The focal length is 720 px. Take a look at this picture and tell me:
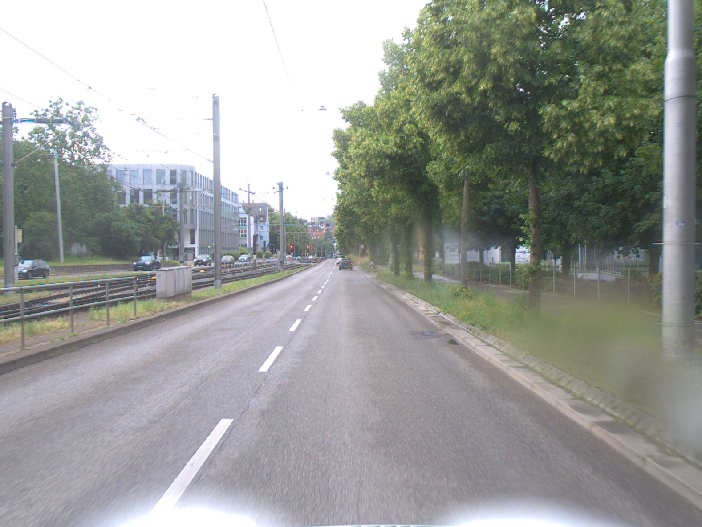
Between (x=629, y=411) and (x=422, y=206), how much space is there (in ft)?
87.0

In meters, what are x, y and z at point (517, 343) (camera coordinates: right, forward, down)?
(2.61, 11.26, 1.19)

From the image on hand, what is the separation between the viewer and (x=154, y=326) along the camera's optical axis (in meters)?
16.3

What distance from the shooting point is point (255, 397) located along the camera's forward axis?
26.3ft

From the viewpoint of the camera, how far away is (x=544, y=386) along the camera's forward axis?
27.1ft

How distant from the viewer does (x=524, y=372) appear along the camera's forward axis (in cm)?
921

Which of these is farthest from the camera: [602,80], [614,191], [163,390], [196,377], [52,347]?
[614,191]

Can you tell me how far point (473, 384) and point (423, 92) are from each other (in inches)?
348

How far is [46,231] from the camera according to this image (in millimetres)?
74518

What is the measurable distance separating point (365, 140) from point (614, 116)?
1940 centimetres

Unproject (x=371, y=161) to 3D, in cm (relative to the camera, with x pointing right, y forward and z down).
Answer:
(84, 2949, -397)

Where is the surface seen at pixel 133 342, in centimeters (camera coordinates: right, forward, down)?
(-402, 1333, 138)

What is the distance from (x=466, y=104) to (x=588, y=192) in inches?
422

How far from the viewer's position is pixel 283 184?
63.4 m

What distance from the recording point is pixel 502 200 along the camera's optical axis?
1581 inches

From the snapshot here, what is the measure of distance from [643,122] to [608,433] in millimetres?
7427

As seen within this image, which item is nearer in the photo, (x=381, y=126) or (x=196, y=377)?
(x=196, y=377)

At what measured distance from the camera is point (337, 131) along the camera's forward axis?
105ft

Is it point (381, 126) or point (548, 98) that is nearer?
point (548, 98)

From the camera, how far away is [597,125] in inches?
482

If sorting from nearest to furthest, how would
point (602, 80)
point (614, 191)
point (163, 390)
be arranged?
point (163, 390) < point (602, 80) < point (614, 191)

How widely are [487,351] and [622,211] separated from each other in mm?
12238

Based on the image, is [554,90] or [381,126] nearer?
[554,90]
